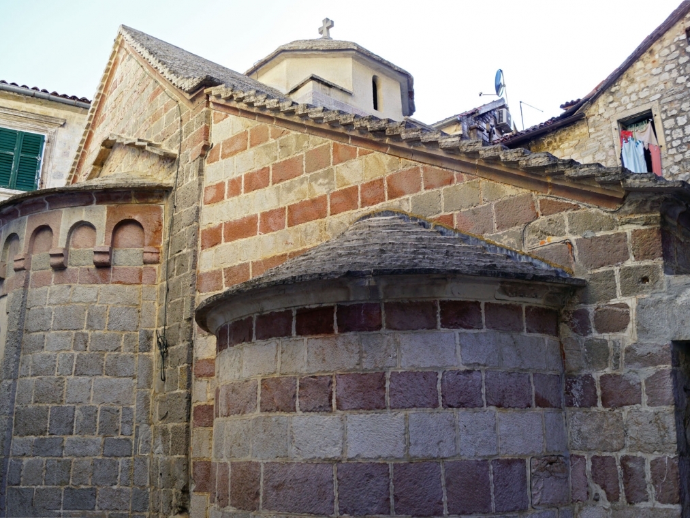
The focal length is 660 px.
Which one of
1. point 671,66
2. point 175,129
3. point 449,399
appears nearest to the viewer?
point 449,399

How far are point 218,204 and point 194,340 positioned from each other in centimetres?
141

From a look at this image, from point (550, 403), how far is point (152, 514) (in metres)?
3.99

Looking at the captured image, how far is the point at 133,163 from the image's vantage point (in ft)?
27.7

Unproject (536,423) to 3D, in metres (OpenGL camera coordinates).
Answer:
(1.22, -1.05, -4.23)

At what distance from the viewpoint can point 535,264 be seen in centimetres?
469

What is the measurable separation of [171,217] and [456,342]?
4088 mm

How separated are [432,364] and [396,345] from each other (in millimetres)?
253

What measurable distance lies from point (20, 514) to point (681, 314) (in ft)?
19.9

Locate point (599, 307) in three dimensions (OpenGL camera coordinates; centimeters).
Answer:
(171, -32, -444)

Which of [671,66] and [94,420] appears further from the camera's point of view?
[671,66]

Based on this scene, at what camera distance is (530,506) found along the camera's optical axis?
405cm

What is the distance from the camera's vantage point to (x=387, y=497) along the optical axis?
3944 mm

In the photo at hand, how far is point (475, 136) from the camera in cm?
1578

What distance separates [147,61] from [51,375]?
4430 millimetres

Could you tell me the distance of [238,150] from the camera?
22.5ft

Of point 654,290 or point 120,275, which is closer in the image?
point 654,290

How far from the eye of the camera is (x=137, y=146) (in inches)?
323

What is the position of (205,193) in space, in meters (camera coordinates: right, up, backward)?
(-1.46, 0.69, -6.97)

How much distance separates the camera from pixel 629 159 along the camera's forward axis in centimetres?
1166

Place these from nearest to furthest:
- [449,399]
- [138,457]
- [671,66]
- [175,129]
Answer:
[449,399], [138,457], [175,129], [671,66]

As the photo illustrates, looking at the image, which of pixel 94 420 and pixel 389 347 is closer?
pixel 389 347

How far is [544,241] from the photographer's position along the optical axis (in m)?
4.74
